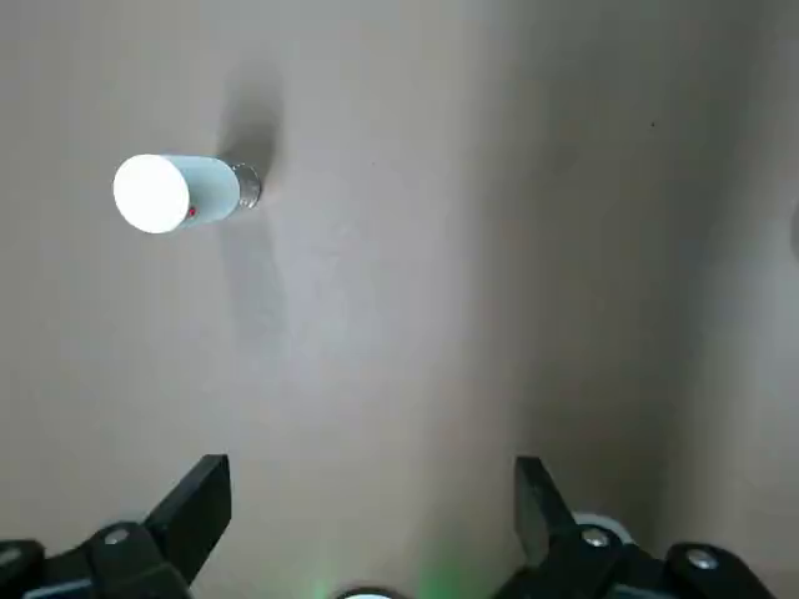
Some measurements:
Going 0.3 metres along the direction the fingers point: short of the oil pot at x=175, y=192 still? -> No
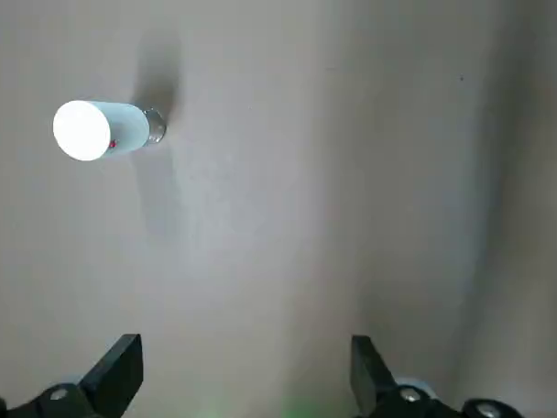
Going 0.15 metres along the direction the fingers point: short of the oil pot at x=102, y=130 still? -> Yes
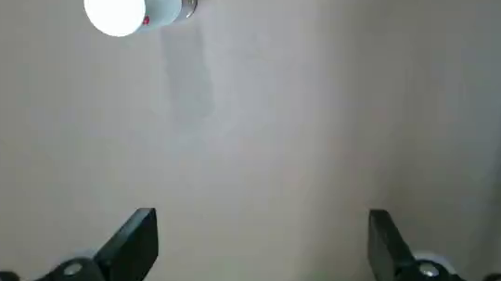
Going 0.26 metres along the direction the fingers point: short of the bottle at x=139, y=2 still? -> No
